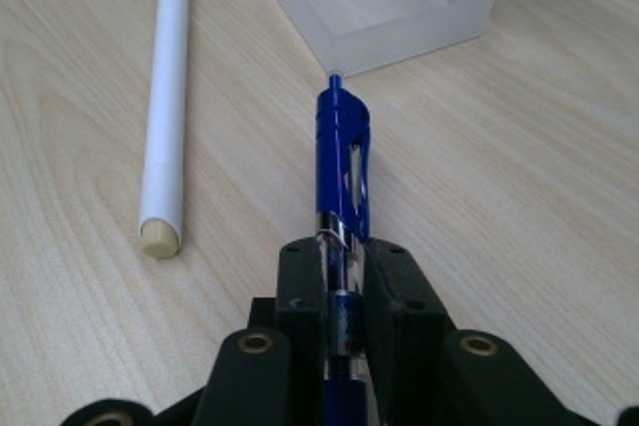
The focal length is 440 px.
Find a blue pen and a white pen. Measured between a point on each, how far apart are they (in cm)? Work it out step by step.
Blue pen: pixel (342, 135), depth ≈ 10.7 cm
White pen: pixel (159, 224), depth ≈ 13.1 cm
Difference across the image ≈ 5.6 cm
Depth difference = 13.1 - 10.7 = 2.4 cm
Straight-line distance = √(difference across the image² + depth difference²) = √(5.6² + 2.4²) = 6.1 cm
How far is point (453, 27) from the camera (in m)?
0.175
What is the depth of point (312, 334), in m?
0.071
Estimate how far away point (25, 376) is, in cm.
11.9
